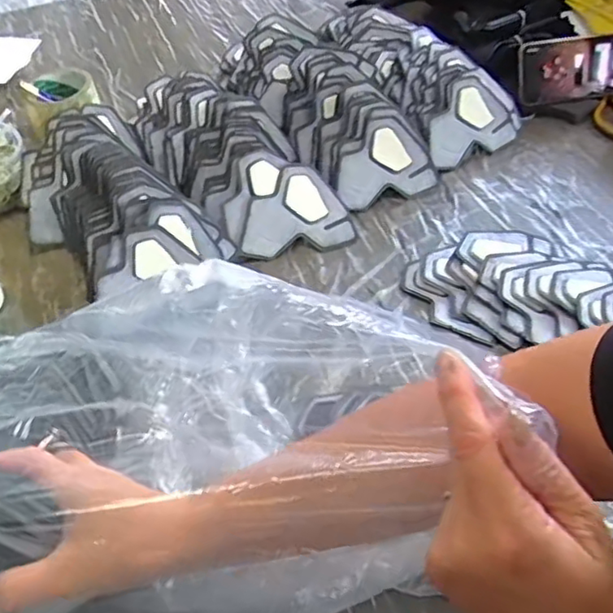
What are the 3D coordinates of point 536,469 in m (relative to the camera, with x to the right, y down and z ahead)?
(0.094, 0.067, 0.250)

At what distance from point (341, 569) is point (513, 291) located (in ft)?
1.183

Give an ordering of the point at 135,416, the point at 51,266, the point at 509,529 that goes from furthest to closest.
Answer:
the point at 51,266 → the point at 135,416 → the point at 509,529

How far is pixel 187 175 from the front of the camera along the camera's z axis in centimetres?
72.7

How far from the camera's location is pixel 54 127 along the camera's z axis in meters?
0.685

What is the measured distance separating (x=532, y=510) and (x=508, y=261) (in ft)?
1.389

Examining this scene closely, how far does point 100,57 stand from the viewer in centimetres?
93.1

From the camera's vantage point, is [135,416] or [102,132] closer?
[135,416]

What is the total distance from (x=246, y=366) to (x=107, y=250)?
194 millimetres

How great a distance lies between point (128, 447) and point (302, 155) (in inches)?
15.59

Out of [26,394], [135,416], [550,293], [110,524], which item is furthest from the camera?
[550,293]

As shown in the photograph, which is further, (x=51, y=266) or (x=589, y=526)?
(x=51, y=266)

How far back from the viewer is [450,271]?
0.631 meters

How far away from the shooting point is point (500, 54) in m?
0.854

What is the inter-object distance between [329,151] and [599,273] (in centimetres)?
32.6

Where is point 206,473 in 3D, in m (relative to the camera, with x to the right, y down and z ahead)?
(-0.081, 0.136, 0.498)

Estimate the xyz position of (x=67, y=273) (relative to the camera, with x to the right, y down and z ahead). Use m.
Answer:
(-0.263, -0.037, 0.667)

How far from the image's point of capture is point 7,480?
0.369m

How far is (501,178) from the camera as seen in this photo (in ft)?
2.453

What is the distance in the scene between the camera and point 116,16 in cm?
100.0

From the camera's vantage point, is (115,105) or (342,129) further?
(115,105)

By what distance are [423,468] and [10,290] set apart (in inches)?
20.59

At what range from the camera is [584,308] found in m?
0.585
